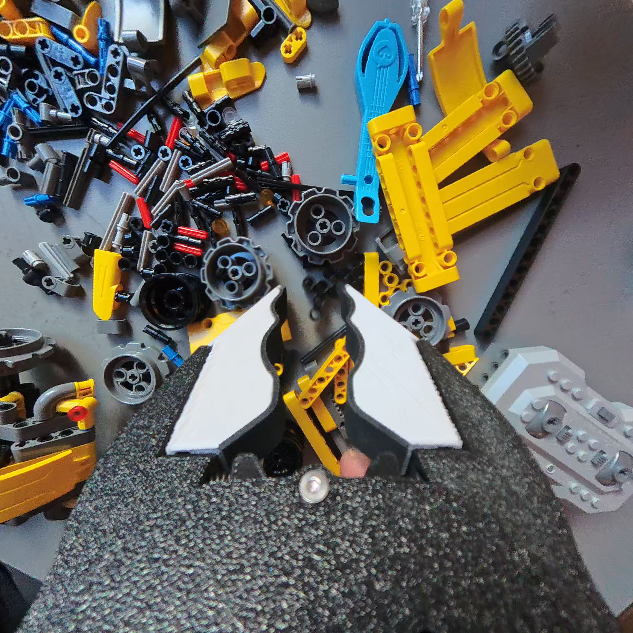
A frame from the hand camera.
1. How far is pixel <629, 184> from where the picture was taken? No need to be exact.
About 15 cm from the camera.
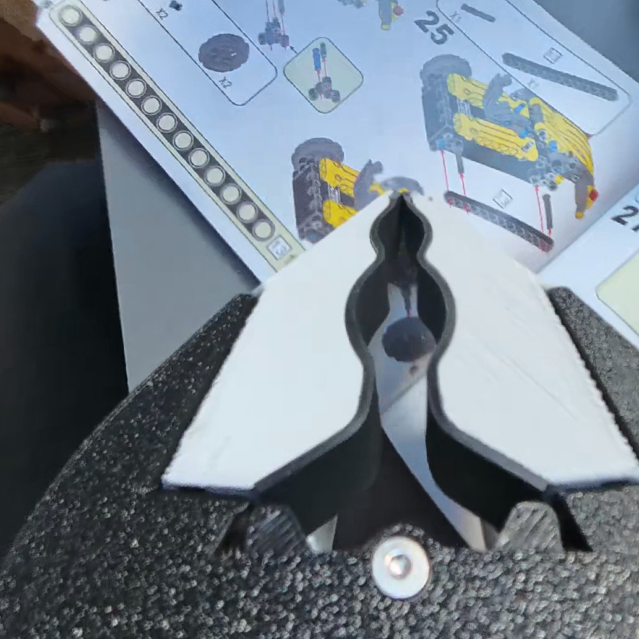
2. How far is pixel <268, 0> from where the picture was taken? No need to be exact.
About 16 cm from the camera.
